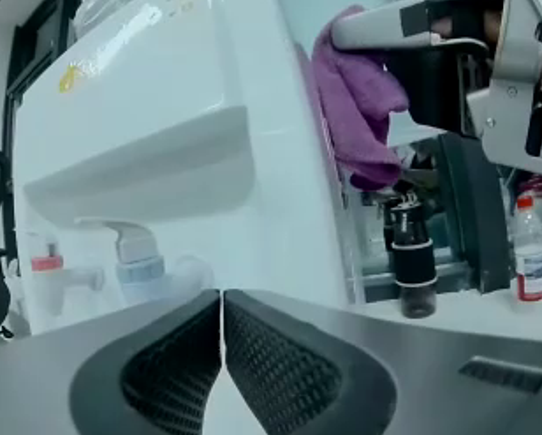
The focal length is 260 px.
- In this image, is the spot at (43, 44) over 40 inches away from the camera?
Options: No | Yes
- Yes
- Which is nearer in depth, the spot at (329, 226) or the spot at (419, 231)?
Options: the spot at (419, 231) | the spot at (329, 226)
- the spot at (329, 226)
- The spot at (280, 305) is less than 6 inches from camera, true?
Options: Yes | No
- Yes
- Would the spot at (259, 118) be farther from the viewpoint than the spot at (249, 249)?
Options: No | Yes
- No
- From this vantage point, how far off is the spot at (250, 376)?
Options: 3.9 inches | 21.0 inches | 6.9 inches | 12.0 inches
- 3.9 inches
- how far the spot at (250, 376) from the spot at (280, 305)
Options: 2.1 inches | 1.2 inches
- 1.2 inches
